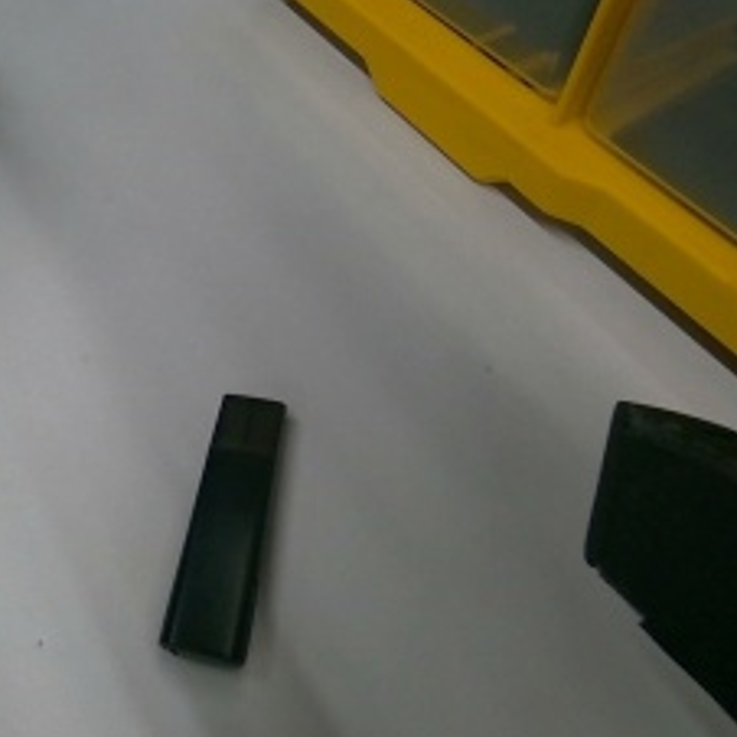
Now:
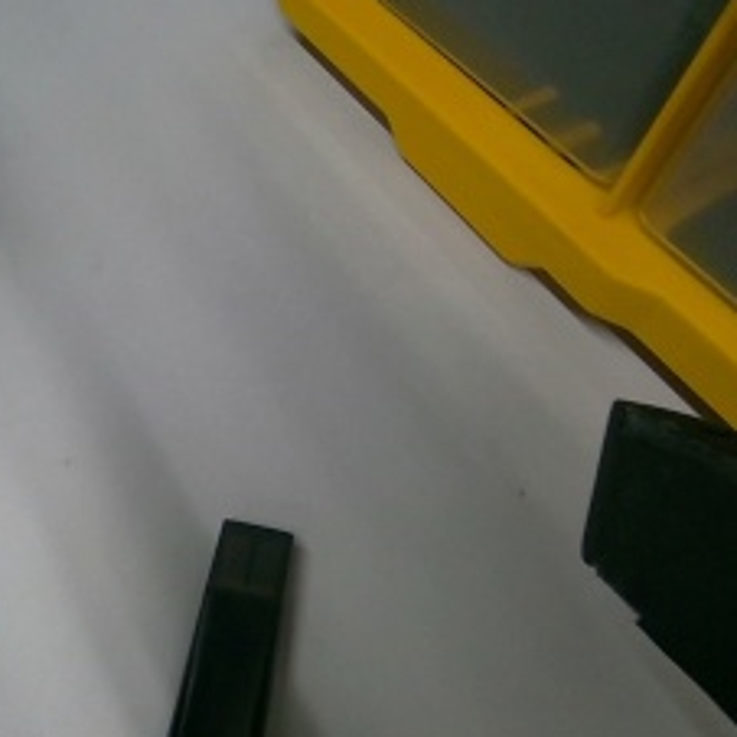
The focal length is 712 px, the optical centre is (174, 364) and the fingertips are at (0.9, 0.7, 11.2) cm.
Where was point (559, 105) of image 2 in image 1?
[517, 37]
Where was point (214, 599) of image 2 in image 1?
[212, 462]
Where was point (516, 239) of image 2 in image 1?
[482, 157]
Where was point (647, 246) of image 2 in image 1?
[593, 148]
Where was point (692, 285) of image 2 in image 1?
[634, 179]
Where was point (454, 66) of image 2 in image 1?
[425, 11]
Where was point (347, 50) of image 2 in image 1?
[327, 2]
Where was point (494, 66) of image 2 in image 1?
[460, 9]
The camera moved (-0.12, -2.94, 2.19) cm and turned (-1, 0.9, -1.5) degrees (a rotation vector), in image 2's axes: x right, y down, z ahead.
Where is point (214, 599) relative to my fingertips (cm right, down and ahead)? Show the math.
Match in image 1: (212, 462)
Lens distortion: small
Corrected for the turn = (212, 462) rotated by (1, -0.9, 1.5) degrees = (198, 450)
Disparity in y = 450 - 599 = -149 px
Pixels from centre = 450 - 364 = 86 px
Depth = (focal length · move down - pixels from centre · move ahead) / disparity = (712 · (-2.94) - 86 · 2.19) / (-149) = (-2093.28 - 188.34) / (-149) = -2281.62 / (-149) = 15.3 cm
Right of the camera = (x - centre x) · depth / focal length = (214 - 174) · 15.3 / 712 = 0.9 cm
Down from the camera = (y - centre y) · depth / focal length = (599 - 364) · 15.3 / 712 = 5.0 cm
From the fingertips = (right, down, depth) - fingertips = (0.9, 5.0, 15.3) - (0.9, 0.7, 11.2) = (0.0, 4.3, 4.1) cm
Between the fingers? no
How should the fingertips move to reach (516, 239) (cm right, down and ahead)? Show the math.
Match in image 1: (482, 157)
Lens distortion: small
Corrected for the turn = (482, 157) rotated by (1, -0.9, 1.5) degrees = (476, 153)
Disparity in y = 153 - 239 = -86 px
Pixels from centre = 153 - 364 = -211 px
Depth = (focal length · move down - pixels from centre · move ahead) / disparity = (712 · (-2.94) - (-211) · 2.19) / (-86) = (-2093.28 - (-462.09)) / (-86) = -1631.19 / (-86) = 19.0 cm
Right of the camera = (x - centre x) · depth / focal length = (516 - 174) · 19.0 / 712 = 9.1 cm
Down from the camera = (y - centre y) · depth / focal length = (239 - 364) · 19.0 / 712 = -3.3 cm
From the fingertips = (right, down, depth) - fingertips = (9.1, -3.3, 19.0) - (0.9, 0.7, 11.2) = (8.2, -4.0, 7.8) cm
Between the fingers? no
